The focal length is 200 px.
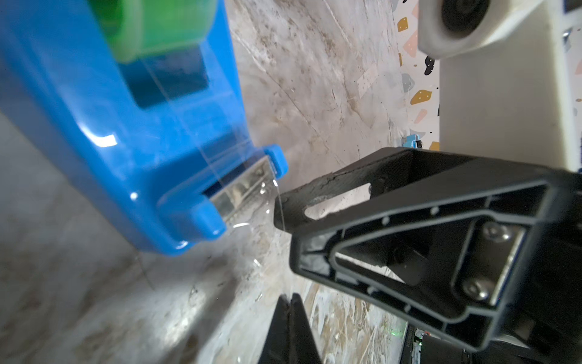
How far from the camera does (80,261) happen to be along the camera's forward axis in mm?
63

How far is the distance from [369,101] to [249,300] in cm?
25.3

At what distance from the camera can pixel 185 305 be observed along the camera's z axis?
0.085 metres

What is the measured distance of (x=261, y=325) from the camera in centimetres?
11.3

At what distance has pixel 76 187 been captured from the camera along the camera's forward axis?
0.061 metres

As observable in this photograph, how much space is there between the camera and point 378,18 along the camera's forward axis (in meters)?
0.307

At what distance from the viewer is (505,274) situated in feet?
0.215

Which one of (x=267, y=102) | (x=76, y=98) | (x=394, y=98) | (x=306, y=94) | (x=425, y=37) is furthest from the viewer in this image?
(x=394, y=98)

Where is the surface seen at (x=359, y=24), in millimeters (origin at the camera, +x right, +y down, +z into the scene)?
(89, -189, 250)

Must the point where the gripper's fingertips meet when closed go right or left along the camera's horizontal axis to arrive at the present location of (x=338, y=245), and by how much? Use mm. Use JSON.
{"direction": "right", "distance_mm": 16}

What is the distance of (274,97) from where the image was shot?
0.130 meters

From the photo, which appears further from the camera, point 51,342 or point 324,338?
point 324,338

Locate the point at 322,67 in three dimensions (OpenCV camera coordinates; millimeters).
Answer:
(31, -99, 177)

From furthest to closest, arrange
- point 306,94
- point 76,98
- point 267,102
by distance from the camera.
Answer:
point 306,94 > point 267,102 > point 76,98

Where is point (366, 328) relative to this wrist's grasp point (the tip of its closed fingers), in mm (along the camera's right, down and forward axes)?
(84, 88, 121)

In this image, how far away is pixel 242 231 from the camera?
10.7 cm

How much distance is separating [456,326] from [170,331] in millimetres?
108

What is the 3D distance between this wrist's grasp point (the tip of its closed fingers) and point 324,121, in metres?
0.135

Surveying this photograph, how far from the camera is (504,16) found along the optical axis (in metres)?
0.067

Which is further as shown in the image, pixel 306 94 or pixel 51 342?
pixel 306 94

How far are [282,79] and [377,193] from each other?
0.092 metres

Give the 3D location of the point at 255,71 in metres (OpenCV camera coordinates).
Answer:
(-0.019, -0.064, 0.120)

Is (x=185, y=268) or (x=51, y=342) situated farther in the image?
(x=185, y=268)

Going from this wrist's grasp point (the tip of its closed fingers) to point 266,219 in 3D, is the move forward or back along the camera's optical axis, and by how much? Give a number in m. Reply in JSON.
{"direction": "forward", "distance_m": 0.025}

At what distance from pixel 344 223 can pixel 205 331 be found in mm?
77

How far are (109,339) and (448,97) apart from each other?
169mm

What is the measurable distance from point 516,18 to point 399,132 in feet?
1.086
